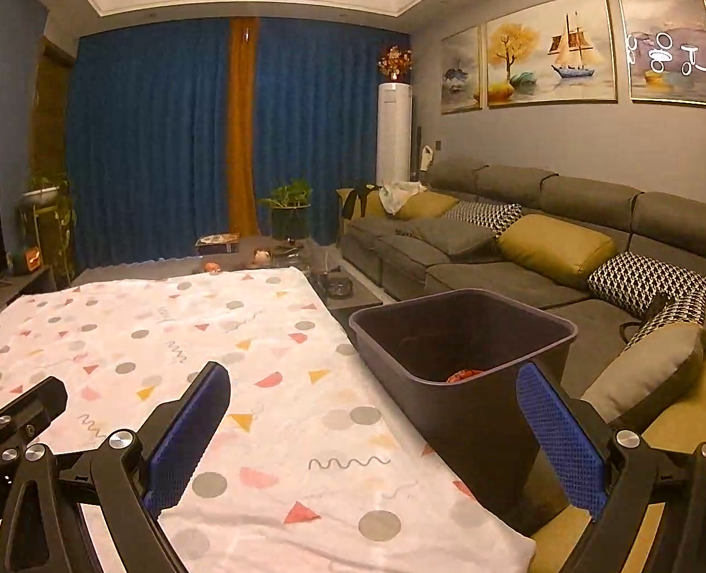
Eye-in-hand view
1. What is the depth value of the spot at (79, 240) in m?
2.64
2. What is the depth value of the spot at (246, 302) in m?
0.62
3. What is the depth value of the spot at (105, 65) in m?
2.21
4. What is the depth value of the spot at (452, 268) in m?
1.67
5. What is the depth value of the spot at (351, 338) in m?
0.51
